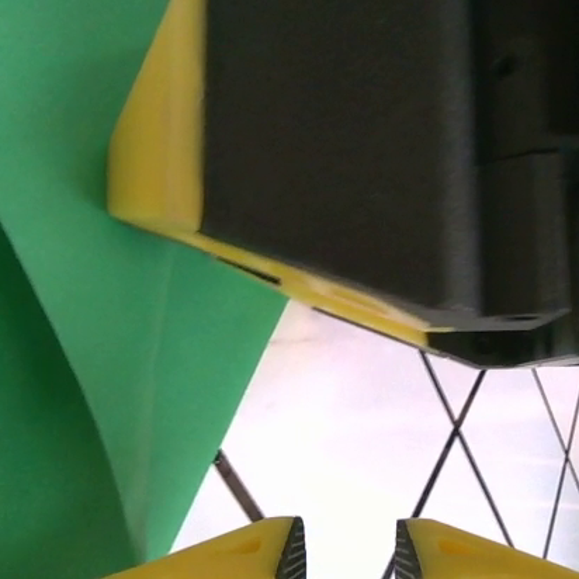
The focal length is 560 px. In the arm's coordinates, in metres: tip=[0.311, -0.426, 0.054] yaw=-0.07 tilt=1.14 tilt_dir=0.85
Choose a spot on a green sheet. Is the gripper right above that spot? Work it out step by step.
Green sheet: pixel (52, 281)
Where the gripper would land: (191, 542)
Error right in the image ≈ -0.040 m
Error up in the image ≈ 0.044 m
Image right, in the arm's axes = (cos(yaw), sin(yaw)) = (cos(-0.07), sin(-0.07)) = (0.998, -0.070)
Image up, in the arm's axes = (-sin(yaw), cos(yaw)) = (0.070, 0.998)
Move = error right × image right + error up × image up = -0.040 × (0.998, -0.070) + 0.044 × (0.070, 0.998) = (-0.037, 0.047) m
New position = tip + move = (0.311, -0.426) + (-0.037, 0.047) = (0.274, -0.379) m
Length of the move = √((-0.037)² + 0.047²) = 0.060 m
Lined up (within 0.02 m)? 0.060 ≥ 0.02, so no
